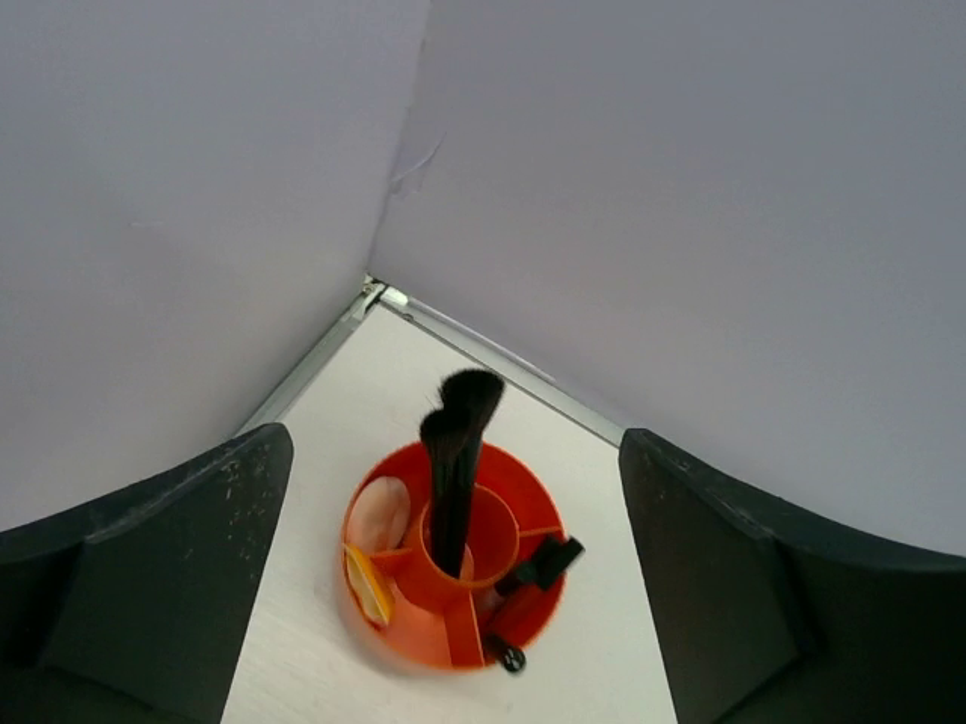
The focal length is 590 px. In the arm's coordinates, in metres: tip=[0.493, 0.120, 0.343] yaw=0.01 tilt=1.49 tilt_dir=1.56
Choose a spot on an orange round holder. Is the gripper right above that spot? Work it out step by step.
Orange round holder: at (436, 641)
Going straight down, the gripper lands at: (326, 651)
Gap right in the image ~ 0.062 m
Gap up in the image ~ -0.001 m
Image right, in the arm's axes = (cos(yaw), sin(yaw)) = (cos(0.01), sin(0.01)) = (1.000, 0.010)
Image up, in the arm's axes = (-sin(yaw), cos(yaw)) = (-0.010, 1.000)
Move = gap right * image right + gap up * image up = 0.062 * (1.000, 0.010) + (-0.001) * (-0.010, 1.000) = (0.062, 0.000) m
Target = tip + move = (0.493, 0.120) + (0.062, 0.000) = (0.555, 0.120) m
Distance to move = sqrt(0.062**2 + 0.000**2) = 0.062 m
Lined up (within 0.02 m)? 0.062 >= 0.02, so no
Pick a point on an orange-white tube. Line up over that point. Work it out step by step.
Orange-white tube: at (364, 585)
Going straight down, the gripper lands at: (326, 651)
Gap right in the image ~ 0.009 m
Gap up in the image ~ 0.019 m
Image right, in the arm's axes = (cos(yaw), sin(yaw)) = (cos(0.01), sin(0.01)) = (1.000, 0.010)
Image up, in the arm's axes = (-sin(yaw), cos(yaw)) = (-0.010, 1.000)
Move = gap right * image right + gap up * image up = 0.009 * (1.000, 0.010) + 0.019 * (-0.010, 1.000) = (0.009, 0.019) m
Target = tip + move = (0.493, 0.120) + (0.009, 0.019) = (0.502, 0.139) m
Distance to move = sqrt(0.009**2 + 0.019**2) = 0.021 m
Lined up before moving (within 0.02 m)? 0.021 >= 0.02, so no
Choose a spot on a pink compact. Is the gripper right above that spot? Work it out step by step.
Pink compact: at (379, 513)
Going straight down, the gripper lands at: (326, 651)
Gap right in the image ~ 0.015 m
Gap up in the image ~ 0.068 m
Image right, in the arm's axes = (cos(yaw), sin(yaw)) = (cos(0.01), sin(0.01)) = (1.000, 0.010)
Image up, in the arm's axes = (-sin(yaw), cos(yaw)) = (-0.010, 1.000)
Move = gap right * image right + gap up * image up = 0.015 * (1.000, 0.010) + 0.068 * (-0.010, 1.000) = (0.014, 0.068) m
Target = tip + move = (0.493, 0.120) + (0.014, 0.068) = (0.507, 0.188) m
Distance to move = sqrt(0.014**2 + 0.068**2) = 0.069 m
Lined up (within 0.02 m)? 0.069 >= 0.02, so no
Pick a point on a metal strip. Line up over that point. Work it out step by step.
Metal strip: at (498, 355)
Going straight down, the gripper lands at: (326, 651)
Gap right in the image ~ 0.127 m
Gap up in the image ~ 0.277 m
Image right, in the arm's axes = (cos(yaw), sin(yaw)) = (cos(0.01), sin(0.01)) = (1.000, 0.010)
Image up, in the arm's axes = (-sin(yaw), cos(yaw)) = (-0.010, 1.000)
Move = gap right * image right + gap up * image up = 0.127 * (1.000, 0.010) + 0.277 * (-0.010, 1.000) = (0.124, 0.278) m
Target = tip + move = (0.493, 0.120) + (0.124, 0.278) = (0.617, 0.398) m
Distance to move = sqrt(0.124**2 + 0.278**2) = 0.304 m
Lined up before moving (within 0.02 m)? 0.304 >= 0.02, so no
